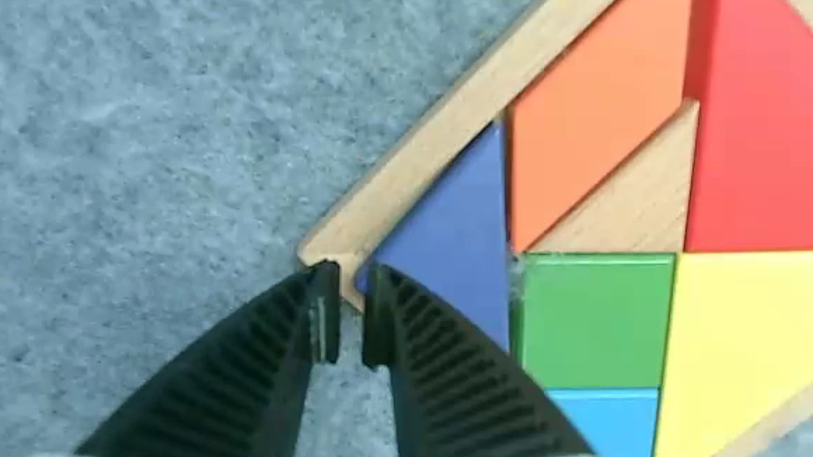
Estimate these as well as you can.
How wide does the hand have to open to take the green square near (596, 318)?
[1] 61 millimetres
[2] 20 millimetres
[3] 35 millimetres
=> 3
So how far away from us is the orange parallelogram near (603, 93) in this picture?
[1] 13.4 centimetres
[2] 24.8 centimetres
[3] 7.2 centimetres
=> 1
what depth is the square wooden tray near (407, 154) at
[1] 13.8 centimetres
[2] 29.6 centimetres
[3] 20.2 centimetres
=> 1
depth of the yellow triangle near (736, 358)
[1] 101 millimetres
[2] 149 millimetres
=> 2
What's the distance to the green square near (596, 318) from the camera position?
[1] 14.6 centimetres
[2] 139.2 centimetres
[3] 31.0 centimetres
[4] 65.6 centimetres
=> 1
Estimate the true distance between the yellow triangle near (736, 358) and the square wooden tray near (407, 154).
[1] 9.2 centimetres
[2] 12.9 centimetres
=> 1
